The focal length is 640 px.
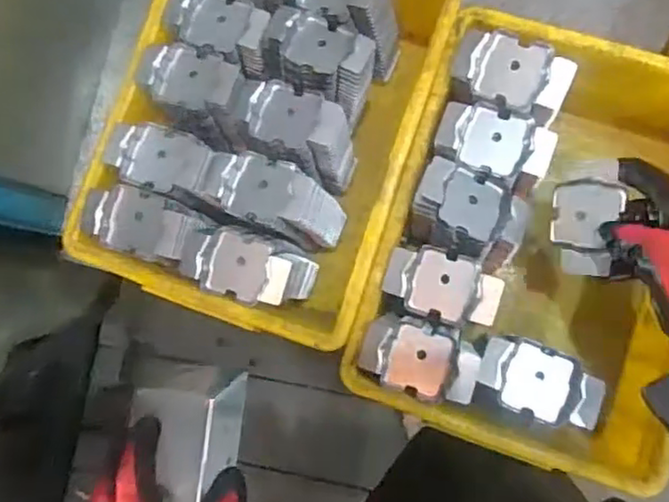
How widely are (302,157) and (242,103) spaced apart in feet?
0.219

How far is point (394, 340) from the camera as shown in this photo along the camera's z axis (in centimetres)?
51.4

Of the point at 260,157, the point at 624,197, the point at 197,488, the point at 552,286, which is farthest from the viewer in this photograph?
the point at 197,488

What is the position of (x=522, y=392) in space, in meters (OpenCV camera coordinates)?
(0.145, 0.108, 0.497)

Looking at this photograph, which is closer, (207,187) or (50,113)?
(207,187)

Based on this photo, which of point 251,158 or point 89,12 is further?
point 89,12

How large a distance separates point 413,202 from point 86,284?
74.9 cm

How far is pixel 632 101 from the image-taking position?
1.754 ft

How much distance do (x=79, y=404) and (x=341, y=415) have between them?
0.484 metres

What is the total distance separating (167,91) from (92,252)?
150 mm

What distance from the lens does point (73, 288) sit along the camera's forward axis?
1.064 metres

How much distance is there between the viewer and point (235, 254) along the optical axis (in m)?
0.534

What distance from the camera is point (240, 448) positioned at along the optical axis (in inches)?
48.44

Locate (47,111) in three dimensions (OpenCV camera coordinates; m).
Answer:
(-0.281, -0.137, 0.632)

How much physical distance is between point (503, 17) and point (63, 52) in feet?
1.367

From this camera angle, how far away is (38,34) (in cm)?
58.6

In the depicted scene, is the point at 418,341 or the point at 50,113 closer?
the point at 418,341

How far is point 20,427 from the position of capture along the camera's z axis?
3.447ft

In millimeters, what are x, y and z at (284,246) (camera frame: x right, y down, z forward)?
(-44, -4, 565)

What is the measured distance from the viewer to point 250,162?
0.529 meters

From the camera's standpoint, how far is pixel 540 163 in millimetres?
497

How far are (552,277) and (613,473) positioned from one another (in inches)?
7.39

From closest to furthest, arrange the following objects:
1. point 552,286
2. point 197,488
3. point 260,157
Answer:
point 260,157 < point 552,286 < point 197,488
